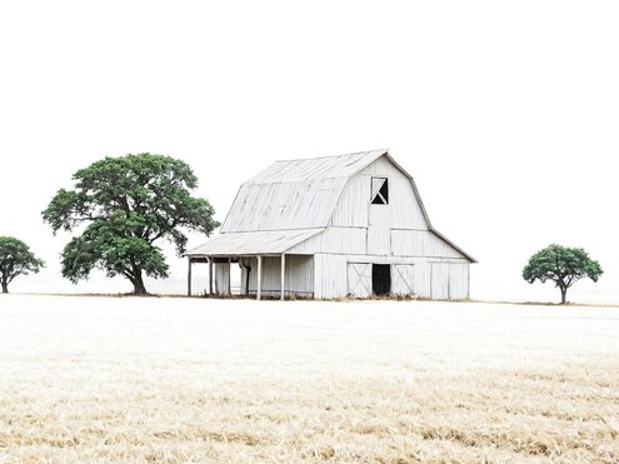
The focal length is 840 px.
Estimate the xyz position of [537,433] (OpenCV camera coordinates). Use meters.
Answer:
(1.78, 1.58, 6.57)

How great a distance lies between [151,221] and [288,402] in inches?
1778

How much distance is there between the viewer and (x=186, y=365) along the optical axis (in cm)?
1098

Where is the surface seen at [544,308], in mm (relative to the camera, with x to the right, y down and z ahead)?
(10989, 3569, 39324)

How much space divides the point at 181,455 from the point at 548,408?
12.5ft

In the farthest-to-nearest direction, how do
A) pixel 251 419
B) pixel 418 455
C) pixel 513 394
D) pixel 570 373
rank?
pixel 570 373 → pixel 513 394 → pixel 251 419 → pixel 418 455

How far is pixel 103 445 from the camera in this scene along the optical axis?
587cm

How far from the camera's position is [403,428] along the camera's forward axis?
667 centimetres

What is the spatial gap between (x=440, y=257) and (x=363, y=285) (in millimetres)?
5660

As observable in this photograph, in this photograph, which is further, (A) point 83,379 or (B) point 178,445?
(A) point 83,379

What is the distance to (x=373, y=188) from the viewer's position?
4719cm

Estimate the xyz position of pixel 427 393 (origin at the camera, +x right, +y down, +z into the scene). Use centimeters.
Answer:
(119, 163, 848)

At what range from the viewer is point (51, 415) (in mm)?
7126

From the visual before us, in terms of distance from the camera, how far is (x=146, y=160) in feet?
174

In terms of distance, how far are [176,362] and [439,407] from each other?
4.82 m

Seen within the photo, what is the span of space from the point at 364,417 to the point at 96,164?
4842cm

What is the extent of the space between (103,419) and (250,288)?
41.7m

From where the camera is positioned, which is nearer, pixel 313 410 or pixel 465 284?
pixel 313 410

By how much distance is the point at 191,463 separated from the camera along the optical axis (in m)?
5.46

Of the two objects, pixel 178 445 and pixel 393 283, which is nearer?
pixel 178 445

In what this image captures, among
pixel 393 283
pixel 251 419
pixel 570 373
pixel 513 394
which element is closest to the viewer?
pixel 251 419

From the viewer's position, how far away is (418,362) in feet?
38.2

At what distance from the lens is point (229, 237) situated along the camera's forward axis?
52.0 meters
